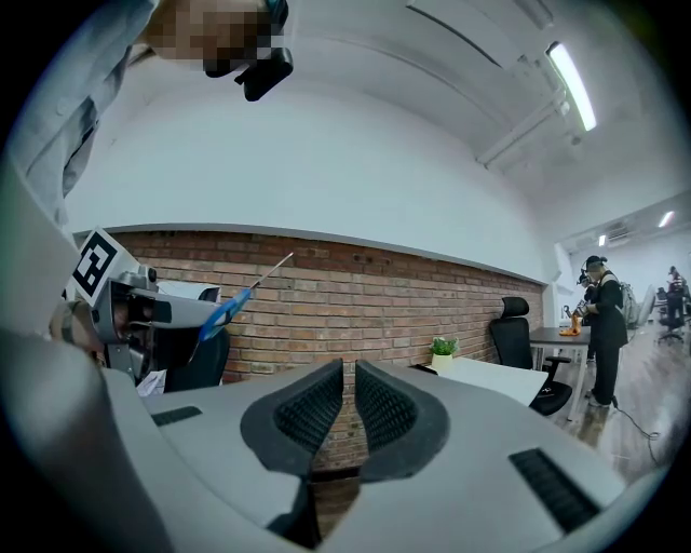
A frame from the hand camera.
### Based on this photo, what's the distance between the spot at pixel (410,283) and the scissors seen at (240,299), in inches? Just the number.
38.6

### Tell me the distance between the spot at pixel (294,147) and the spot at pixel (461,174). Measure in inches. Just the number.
59.5

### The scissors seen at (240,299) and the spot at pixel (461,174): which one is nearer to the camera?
scissors seen at (240,299)

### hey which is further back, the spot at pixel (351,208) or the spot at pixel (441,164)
spot at pixel (441,164)

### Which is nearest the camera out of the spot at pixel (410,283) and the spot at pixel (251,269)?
spot at pixel (251,269)

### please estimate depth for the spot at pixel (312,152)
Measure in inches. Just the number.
32.0

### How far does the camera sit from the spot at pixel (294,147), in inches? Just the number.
30.9

